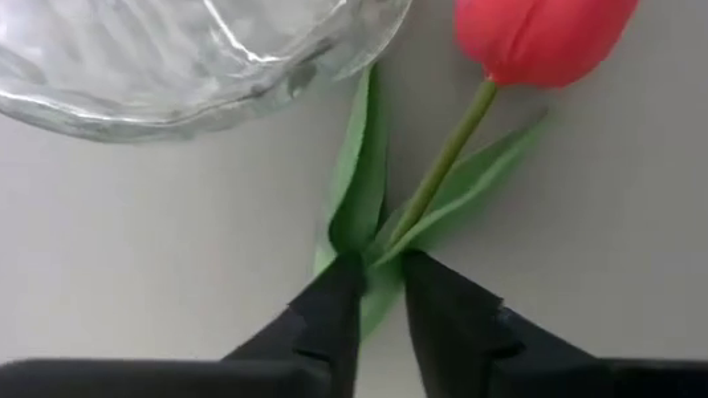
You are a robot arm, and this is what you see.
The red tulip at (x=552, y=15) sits 8.3 cm from the camera.
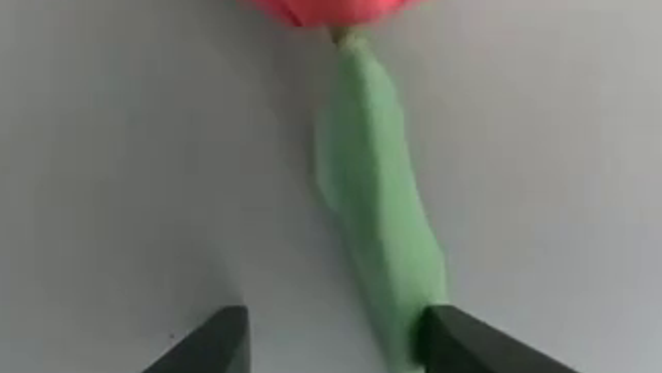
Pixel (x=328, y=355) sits 11.2 cm from the camera.
